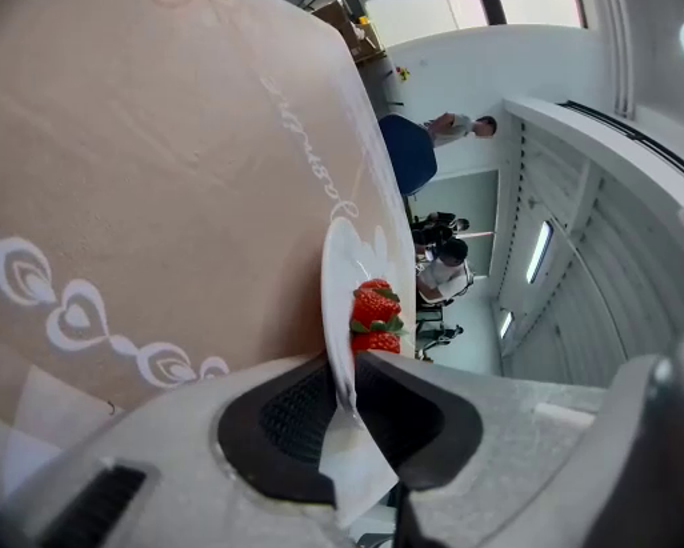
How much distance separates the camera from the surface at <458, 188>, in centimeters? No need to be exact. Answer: About 334 centimeters.
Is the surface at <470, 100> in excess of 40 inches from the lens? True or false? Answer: True.
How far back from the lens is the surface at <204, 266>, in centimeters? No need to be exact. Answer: About 7 centimeters.
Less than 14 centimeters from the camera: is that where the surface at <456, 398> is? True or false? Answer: True.
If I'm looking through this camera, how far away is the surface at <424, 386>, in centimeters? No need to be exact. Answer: About 7 centimeters.
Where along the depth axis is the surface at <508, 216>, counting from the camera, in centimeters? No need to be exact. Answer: About 340 centimeters.
